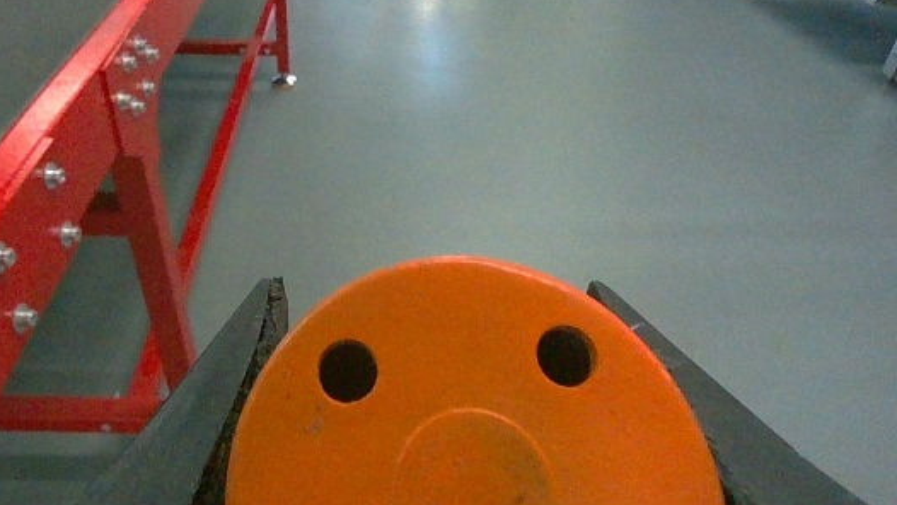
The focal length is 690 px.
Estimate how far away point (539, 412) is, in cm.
6.3
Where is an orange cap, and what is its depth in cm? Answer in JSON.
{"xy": [474, 415], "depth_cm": 6.3}
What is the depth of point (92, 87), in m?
0.612
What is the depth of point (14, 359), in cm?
45.2
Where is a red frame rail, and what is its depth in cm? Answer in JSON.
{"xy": [149, 57], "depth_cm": 76.3}
